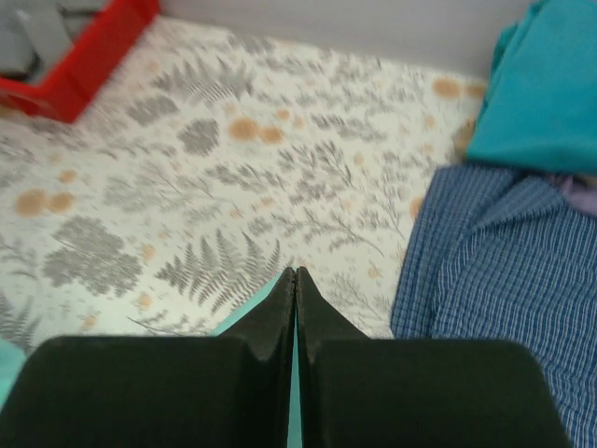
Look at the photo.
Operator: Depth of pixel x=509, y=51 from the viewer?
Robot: 42.3 centimeters.
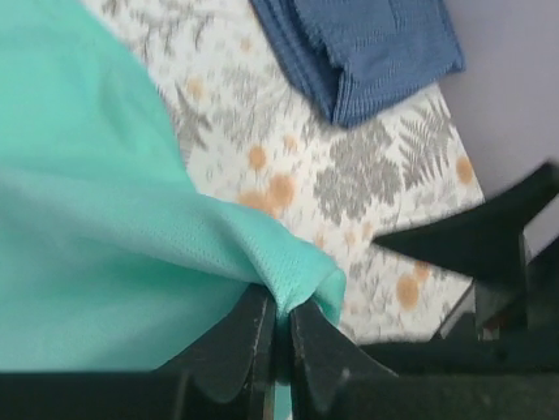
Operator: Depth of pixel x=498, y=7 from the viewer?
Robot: 63.3 centimeters.
